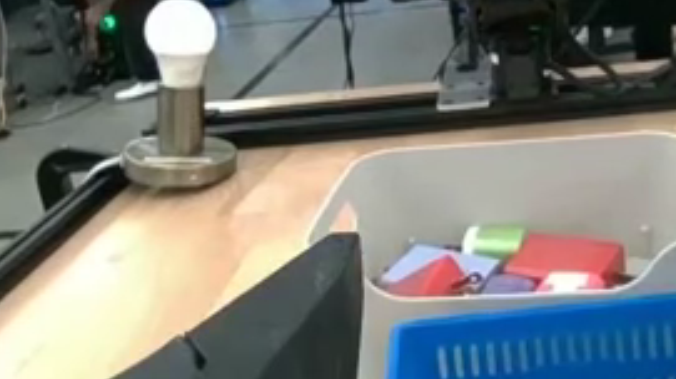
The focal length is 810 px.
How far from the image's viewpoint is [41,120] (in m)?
4.366

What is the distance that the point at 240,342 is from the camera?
0.077 metres

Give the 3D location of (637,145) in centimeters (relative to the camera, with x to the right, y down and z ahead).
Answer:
(17.4, -2.5, 45.1)

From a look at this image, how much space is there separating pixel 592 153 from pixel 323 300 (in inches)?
15.89

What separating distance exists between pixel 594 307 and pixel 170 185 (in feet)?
1.481

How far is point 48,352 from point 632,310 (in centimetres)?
33.9

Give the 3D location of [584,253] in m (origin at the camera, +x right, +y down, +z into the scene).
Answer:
(0.136, 0.035, 0.436)

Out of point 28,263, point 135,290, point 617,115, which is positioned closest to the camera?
point 135,290

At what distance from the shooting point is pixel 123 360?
484 millimetres

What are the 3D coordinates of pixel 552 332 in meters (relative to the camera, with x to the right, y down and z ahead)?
(0.092, 0.061, 0.343)

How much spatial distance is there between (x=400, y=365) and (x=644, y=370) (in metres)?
0.106

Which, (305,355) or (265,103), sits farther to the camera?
(265,103)

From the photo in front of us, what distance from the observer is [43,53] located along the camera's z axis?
4613 mm

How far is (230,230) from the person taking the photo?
0.626m

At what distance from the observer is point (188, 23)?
69.1 cm

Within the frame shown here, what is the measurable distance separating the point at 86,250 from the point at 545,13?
0.439 metres

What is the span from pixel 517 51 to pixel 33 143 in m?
3.612

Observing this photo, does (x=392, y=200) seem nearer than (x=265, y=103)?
Yes

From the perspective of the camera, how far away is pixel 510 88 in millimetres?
751

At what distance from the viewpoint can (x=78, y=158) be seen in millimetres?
759

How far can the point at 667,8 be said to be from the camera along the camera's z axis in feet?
3.006

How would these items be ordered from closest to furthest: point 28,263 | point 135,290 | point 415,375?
point 415,375, point 135,290, point 28,263
